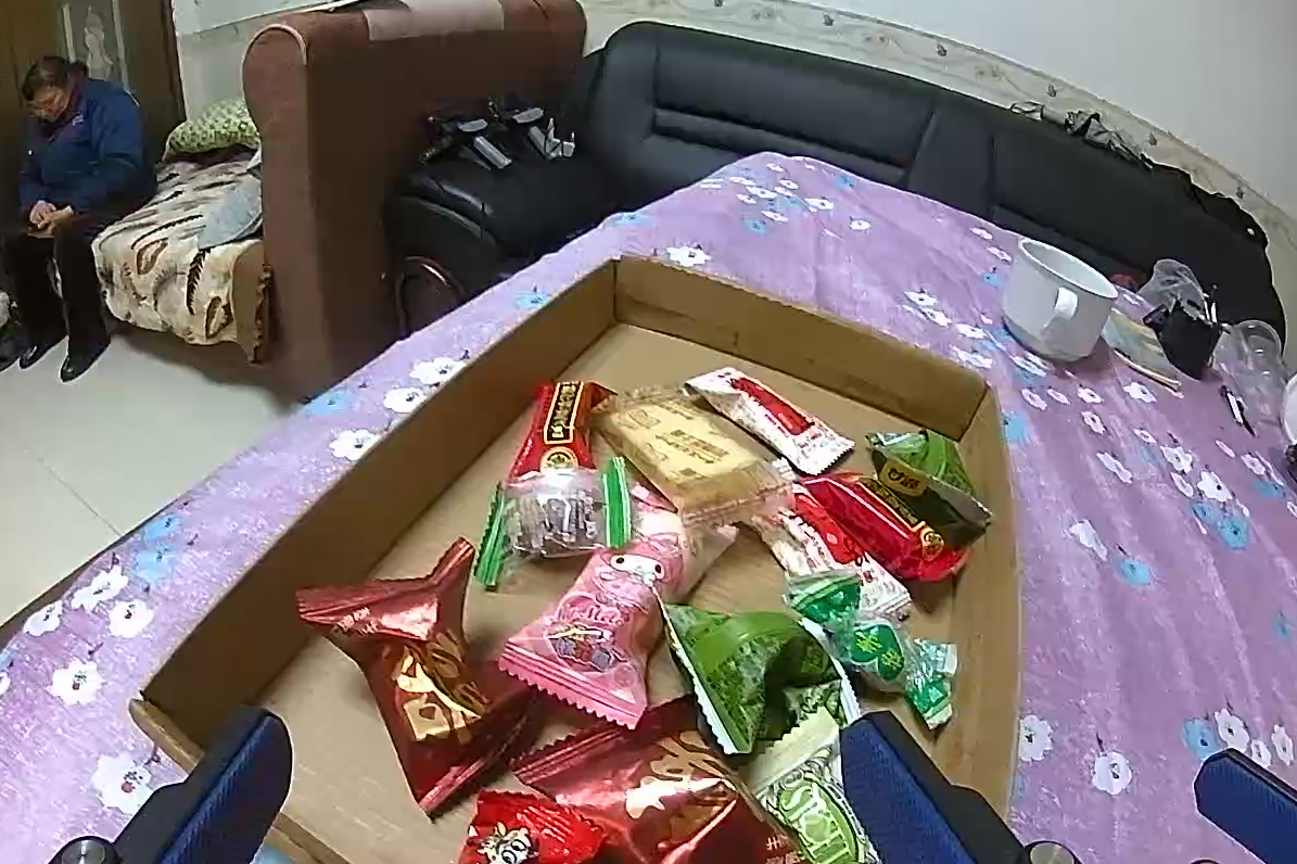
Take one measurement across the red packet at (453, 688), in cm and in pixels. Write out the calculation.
True span ≈ 5.7 cm
Edges: (385, 580), (499, 760)
Span in pixels = √((499 − 385)² + (760 − 580)²) = 213 px
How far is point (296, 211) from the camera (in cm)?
114.3
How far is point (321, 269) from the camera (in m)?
1.217
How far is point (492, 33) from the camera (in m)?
1.225
